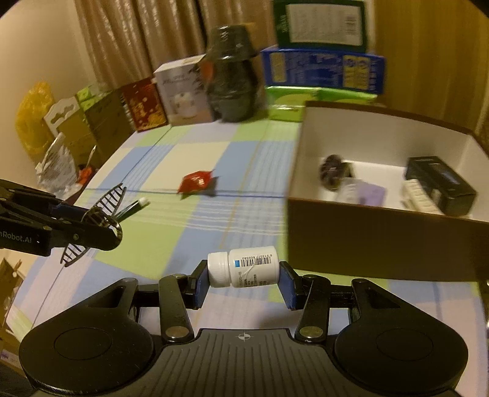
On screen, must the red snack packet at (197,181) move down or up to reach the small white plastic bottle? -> down
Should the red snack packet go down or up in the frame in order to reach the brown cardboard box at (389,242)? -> down
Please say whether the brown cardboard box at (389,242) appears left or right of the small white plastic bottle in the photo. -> right
